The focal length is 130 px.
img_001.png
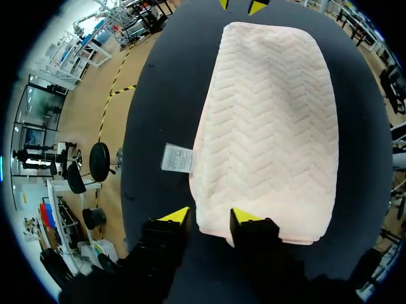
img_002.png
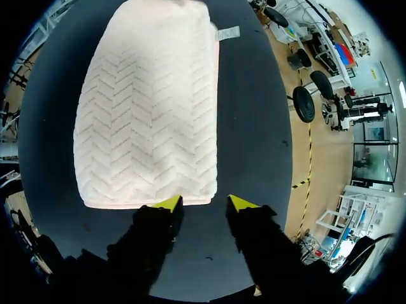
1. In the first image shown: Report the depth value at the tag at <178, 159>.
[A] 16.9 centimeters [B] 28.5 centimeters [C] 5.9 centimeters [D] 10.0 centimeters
A
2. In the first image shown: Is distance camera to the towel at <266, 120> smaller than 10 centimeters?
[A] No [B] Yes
A
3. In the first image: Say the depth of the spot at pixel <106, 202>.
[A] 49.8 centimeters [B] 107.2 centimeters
B
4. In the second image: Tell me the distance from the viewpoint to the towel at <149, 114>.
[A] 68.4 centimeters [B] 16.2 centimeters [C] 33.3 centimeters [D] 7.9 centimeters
B
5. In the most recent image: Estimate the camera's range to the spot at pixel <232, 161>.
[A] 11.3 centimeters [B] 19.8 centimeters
B
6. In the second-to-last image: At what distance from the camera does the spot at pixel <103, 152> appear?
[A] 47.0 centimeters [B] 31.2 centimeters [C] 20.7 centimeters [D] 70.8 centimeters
D
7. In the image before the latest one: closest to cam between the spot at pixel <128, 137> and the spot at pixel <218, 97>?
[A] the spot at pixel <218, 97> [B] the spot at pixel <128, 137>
A
